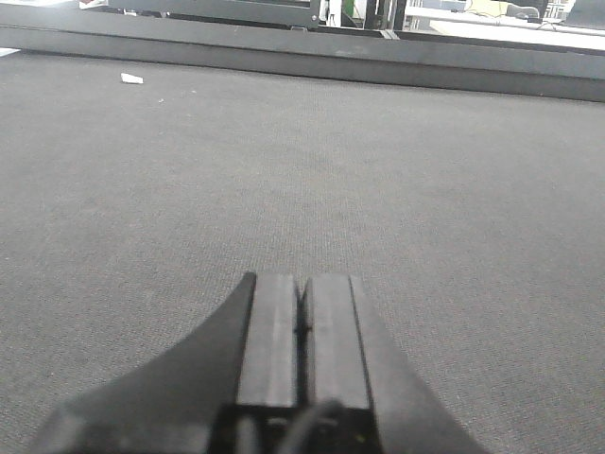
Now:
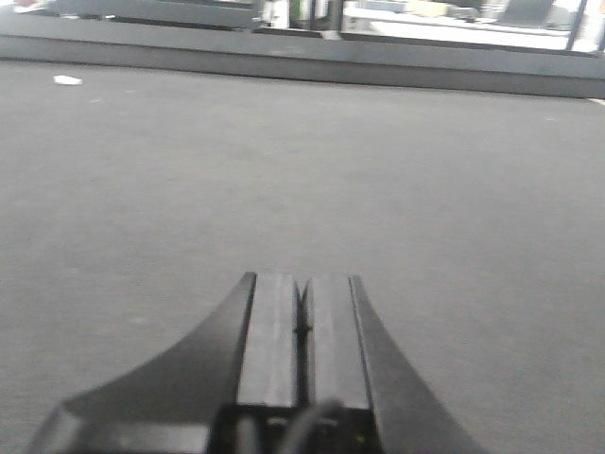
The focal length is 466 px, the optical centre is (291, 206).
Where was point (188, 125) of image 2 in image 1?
[256, 129]
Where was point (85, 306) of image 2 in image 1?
[167, 338]
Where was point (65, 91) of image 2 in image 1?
[129, 90]
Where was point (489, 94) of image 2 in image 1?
[572, 101]
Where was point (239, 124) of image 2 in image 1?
[309, 129]
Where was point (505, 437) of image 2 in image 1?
out of view
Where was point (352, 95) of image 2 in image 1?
[423, 99]
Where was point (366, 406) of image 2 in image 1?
on the gripper
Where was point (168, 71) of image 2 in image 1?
[230, 71]
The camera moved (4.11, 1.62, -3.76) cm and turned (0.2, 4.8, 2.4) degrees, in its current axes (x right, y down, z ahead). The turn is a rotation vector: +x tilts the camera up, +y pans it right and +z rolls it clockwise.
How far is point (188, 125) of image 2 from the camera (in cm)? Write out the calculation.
Match in image 1: (256, 129)
Lens distortion: small
With the camera's turn undone = (256, 129) rotated by (-0.2, -4.8, -2.4) degrees = (213, 132)
Shift in x = 213 - 188 = 25 px
Pixels from centre = 213 - 291 = -78 px
Depth = (focal length * move right - pixels from centre * move ahead) / shift = (466 * 4.11 - (-78) * (-3.76)) / 25 = (1915.26 - 293.28) / 25 = 1621.98 / 25 = 64.9 cm
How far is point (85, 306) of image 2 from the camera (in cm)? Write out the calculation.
Match in image 1: (167, 338)
Lens distortion: small
With the camera's turn undone = (167, 338) rotated by (-0.2, -4.8, -2.4) degrees = (130, 349)
Shift in x = 130 - 85 = 45 px
Pixels from centre = 130 - 291 = -161 px
Depth = (focal length * move right - pixels from centre * move ahead) / shift = (466 * 4.11 - (-161) * (-3.76)) / 45 = (1915.26 - 605.36) / 45 = 1309.9 / 45 = 29.1 cm
